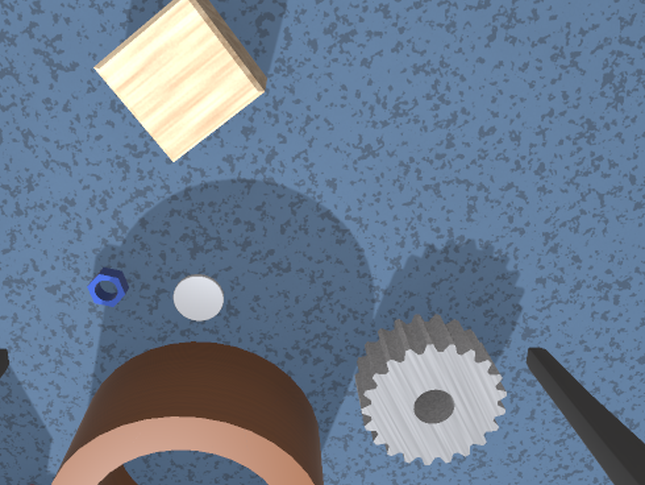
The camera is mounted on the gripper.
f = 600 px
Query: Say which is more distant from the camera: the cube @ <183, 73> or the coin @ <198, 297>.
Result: coin
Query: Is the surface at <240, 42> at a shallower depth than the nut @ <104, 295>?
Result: yes
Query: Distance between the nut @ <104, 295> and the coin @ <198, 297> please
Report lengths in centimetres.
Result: 4
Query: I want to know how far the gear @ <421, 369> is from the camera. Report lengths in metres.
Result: 0.23
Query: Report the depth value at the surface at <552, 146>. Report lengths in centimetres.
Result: 23
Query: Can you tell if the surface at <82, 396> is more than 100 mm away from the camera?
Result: yes
